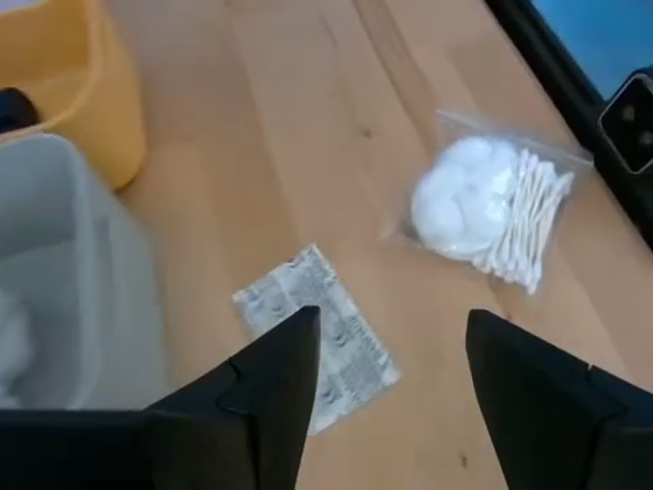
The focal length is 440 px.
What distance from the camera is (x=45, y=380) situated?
0.811ft

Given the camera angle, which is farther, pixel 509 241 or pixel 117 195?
pixel 117 195

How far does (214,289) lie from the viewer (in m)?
0.259

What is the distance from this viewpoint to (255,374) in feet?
0.228

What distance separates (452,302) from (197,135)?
0.661ft

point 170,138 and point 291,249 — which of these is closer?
point 291,249

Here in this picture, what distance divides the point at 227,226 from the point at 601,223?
0.223 meters

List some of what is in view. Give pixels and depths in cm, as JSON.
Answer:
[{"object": "silvery printed sachet", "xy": [346, 343], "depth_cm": 23.6}]

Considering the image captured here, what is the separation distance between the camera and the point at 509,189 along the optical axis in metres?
0.241

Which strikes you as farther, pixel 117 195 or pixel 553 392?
pixel 117 195

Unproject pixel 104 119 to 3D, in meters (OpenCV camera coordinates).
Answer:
(-0.117, -0.067, 0.240)

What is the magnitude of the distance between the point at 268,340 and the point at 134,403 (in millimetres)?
142

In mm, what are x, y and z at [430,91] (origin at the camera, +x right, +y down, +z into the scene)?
(72, -105, 300)

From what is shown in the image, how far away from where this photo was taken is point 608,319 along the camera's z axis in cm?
22.6

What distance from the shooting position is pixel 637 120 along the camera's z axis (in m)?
0.229

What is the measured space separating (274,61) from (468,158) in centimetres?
16.5

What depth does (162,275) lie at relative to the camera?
0.267 meters

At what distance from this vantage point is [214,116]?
312 millimetres
